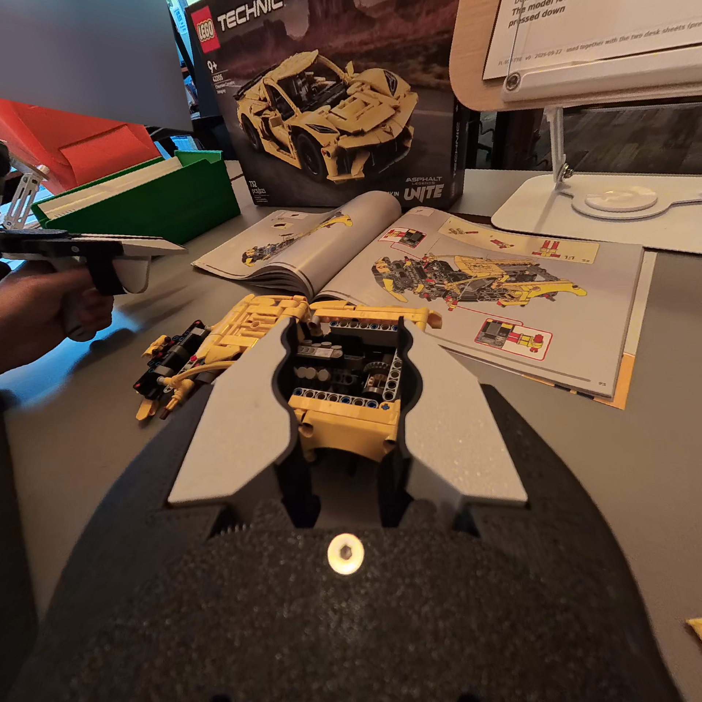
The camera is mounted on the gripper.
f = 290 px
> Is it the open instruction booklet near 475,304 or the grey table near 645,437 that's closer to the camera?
The grey table
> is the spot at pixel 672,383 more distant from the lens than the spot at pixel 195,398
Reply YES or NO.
YES
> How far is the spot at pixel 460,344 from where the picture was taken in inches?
9.4 inches
